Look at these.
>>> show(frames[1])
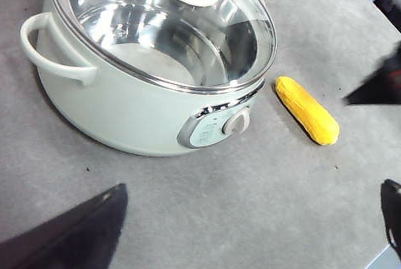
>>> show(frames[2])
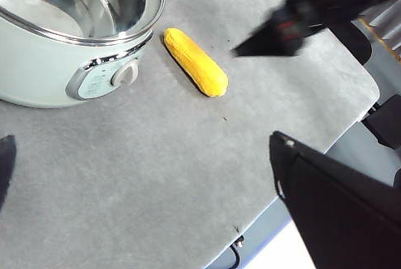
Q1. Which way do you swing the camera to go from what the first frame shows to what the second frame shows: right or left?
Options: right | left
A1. right

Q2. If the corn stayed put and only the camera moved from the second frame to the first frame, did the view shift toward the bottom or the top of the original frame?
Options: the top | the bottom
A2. the top

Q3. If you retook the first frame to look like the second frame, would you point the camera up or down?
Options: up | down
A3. down

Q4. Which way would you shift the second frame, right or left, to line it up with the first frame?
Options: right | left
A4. right

